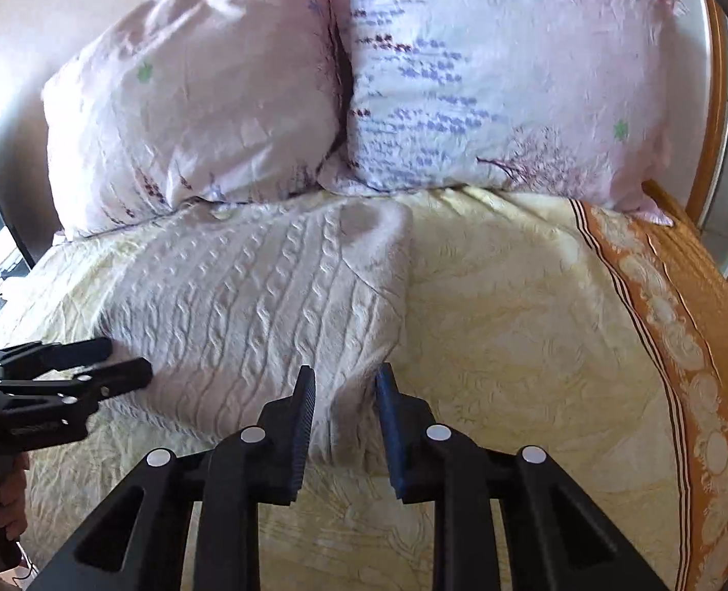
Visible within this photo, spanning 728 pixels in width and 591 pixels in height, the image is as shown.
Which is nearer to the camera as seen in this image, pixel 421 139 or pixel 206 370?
pixel 206 370

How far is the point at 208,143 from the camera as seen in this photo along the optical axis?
0.780 feet

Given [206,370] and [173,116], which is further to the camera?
[173,116]

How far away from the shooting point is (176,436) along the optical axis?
0.140 metres

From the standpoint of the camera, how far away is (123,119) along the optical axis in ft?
0.617

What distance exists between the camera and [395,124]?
0.299 meters

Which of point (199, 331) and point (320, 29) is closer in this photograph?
point (199, 331)

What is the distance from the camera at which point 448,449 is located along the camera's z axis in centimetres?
7.1

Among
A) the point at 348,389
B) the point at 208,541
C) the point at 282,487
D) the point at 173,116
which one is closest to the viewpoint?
the point at 208,541

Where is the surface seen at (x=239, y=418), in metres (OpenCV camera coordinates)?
(-0.056, 0.056, 0.127)

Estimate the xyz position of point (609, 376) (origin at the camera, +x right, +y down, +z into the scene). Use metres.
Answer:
(0.152, 0.049, 0.145)

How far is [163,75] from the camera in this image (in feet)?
0.597

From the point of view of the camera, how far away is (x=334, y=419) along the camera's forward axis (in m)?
0.120

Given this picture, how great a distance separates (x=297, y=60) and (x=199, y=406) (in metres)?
0.303

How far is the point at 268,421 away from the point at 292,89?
0.292m

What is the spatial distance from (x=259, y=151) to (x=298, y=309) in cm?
19.0

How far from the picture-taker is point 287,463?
0.069 meters

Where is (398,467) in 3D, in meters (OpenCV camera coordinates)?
(0.009, 0.043, 0.071)

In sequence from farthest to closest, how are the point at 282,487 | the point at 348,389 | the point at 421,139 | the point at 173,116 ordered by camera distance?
the point at 421,139, the point at 173,116, the point at 348,389, the point at 282,487

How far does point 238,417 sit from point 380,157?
0.289m

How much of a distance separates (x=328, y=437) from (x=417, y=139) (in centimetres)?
29.9

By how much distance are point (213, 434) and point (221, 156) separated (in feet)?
0.780

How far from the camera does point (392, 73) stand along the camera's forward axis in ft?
0.885
